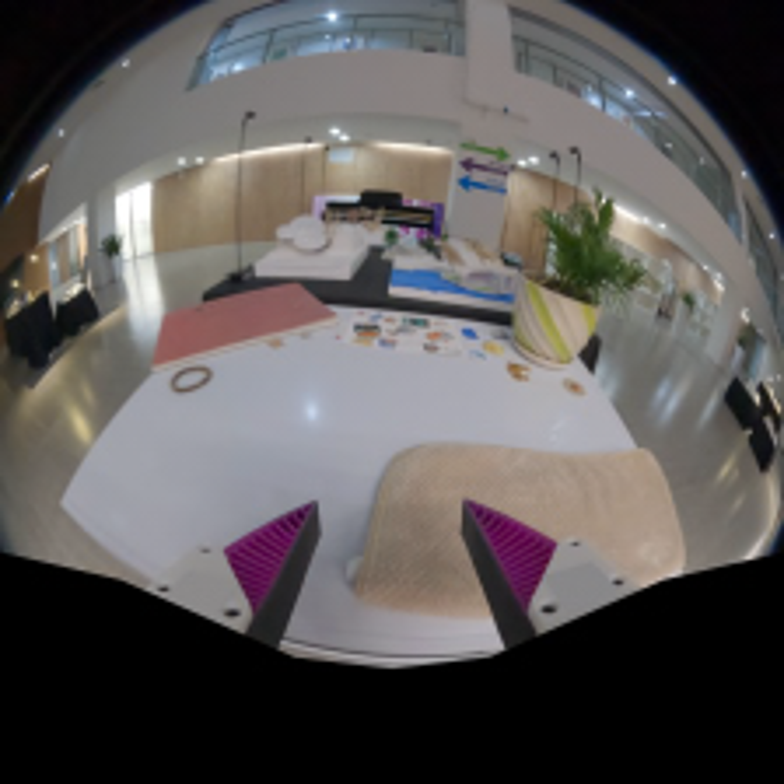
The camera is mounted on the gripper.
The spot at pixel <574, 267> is 7.7 inches above the work surface.
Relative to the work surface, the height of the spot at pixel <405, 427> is 0.0 inches.
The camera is 10.1 inches above the work surface.
